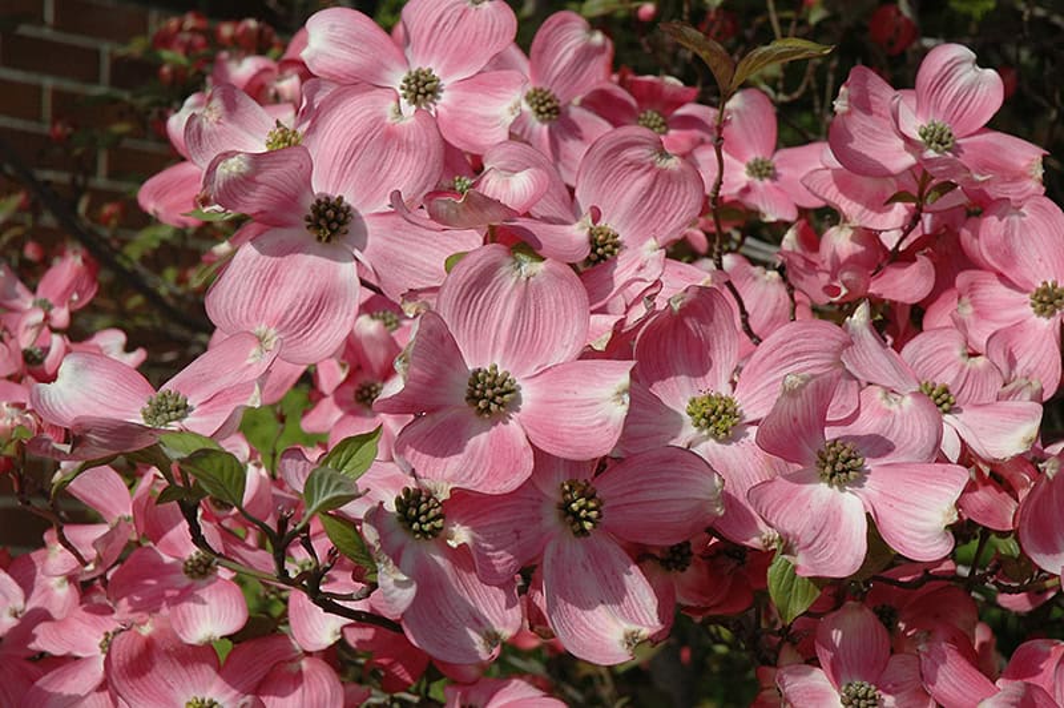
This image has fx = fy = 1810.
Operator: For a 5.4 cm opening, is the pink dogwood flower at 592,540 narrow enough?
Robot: nope
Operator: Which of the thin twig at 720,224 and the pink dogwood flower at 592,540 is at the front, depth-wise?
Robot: the pink dogwood flower
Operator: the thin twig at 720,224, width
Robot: around 0.3 cm
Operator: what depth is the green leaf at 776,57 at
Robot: around 63.6 cm
